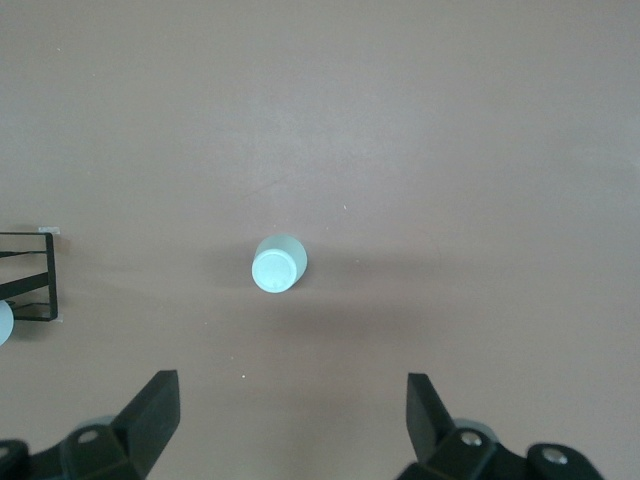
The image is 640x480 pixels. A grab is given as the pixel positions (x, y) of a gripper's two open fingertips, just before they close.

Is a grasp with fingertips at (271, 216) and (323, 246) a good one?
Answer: No

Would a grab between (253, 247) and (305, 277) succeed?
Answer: Yes

